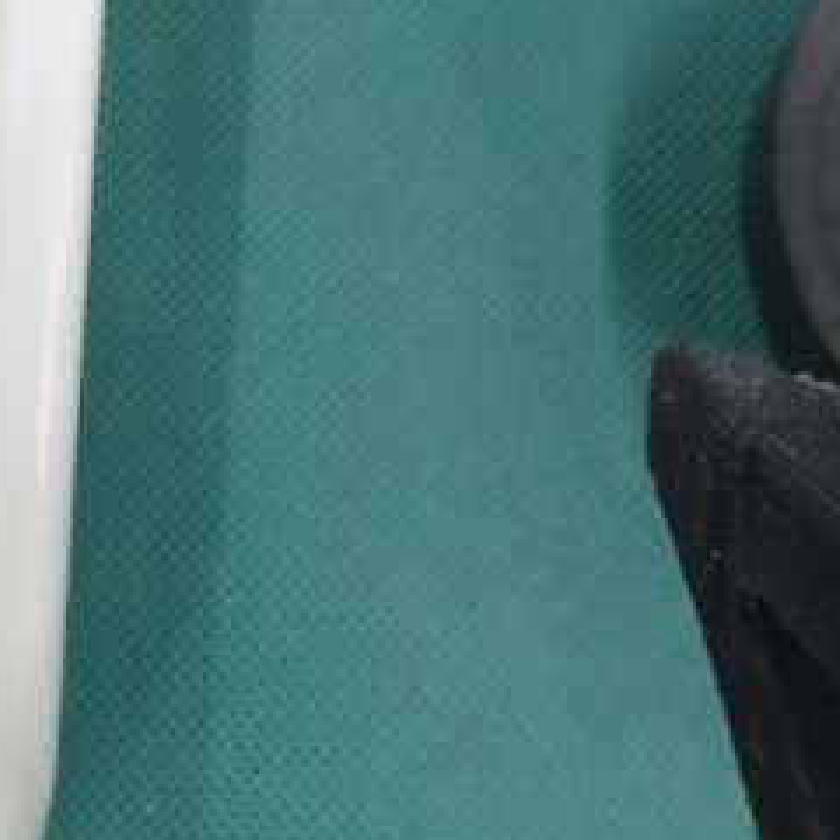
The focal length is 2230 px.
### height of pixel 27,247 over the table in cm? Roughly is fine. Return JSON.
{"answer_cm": 4}

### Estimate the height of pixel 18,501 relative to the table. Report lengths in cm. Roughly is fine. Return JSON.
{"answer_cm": 4}

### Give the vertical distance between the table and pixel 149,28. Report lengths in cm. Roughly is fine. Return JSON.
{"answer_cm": 0}

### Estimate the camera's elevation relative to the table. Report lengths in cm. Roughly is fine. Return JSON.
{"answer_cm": 23}

